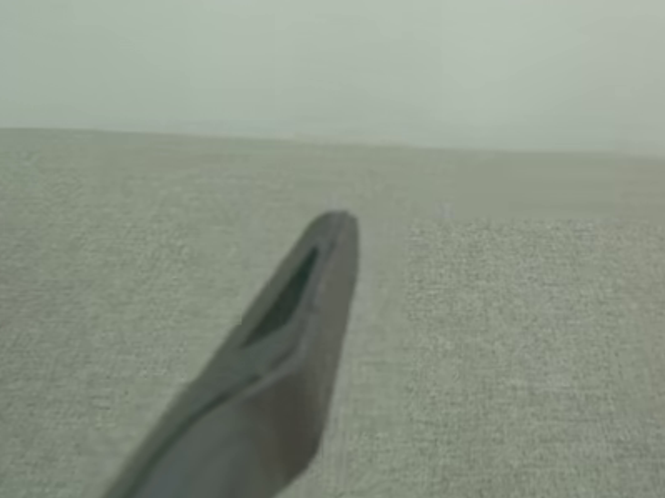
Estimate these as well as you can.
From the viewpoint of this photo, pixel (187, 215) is 34.5 centimeters away.
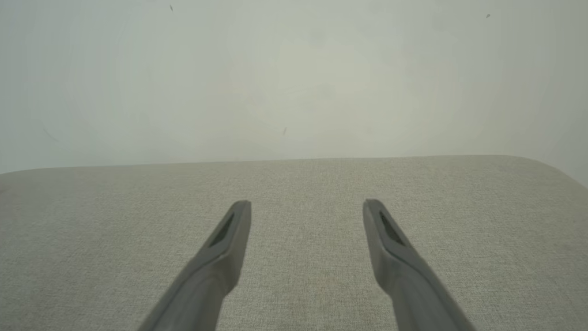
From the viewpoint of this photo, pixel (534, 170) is 36.5 centimeters away.
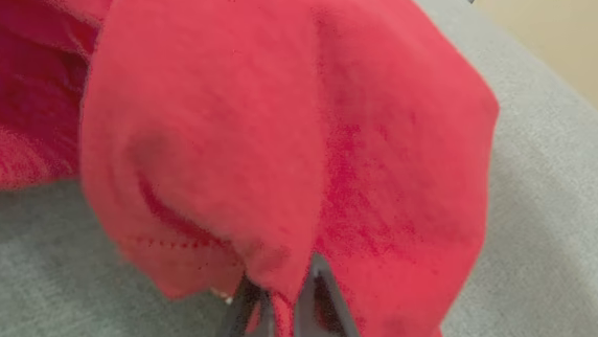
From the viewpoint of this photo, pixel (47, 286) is 10.5 centimeters away.
